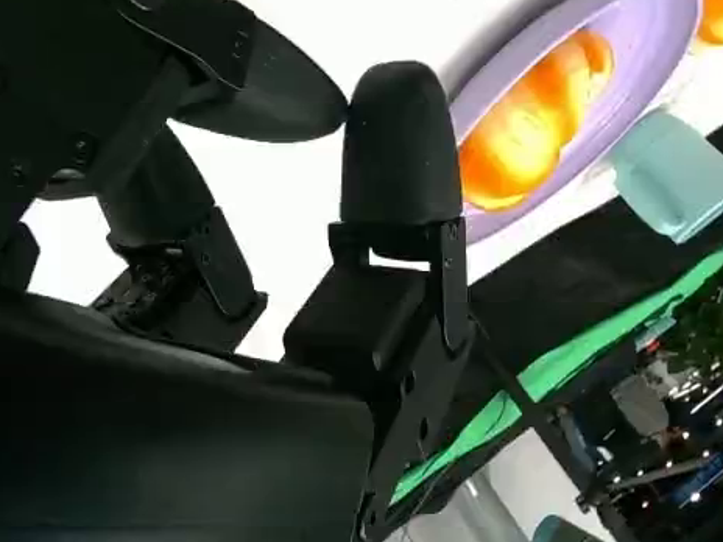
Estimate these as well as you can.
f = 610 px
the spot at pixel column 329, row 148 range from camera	26 centimeters
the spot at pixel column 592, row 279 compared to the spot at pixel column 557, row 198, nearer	the spot at pixel column 557, row 198
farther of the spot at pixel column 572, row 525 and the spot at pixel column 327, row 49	the spot at pixel column 572, row 525
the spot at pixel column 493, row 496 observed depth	168 centimeters
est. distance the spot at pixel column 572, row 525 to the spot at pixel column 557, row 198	110 centimeters
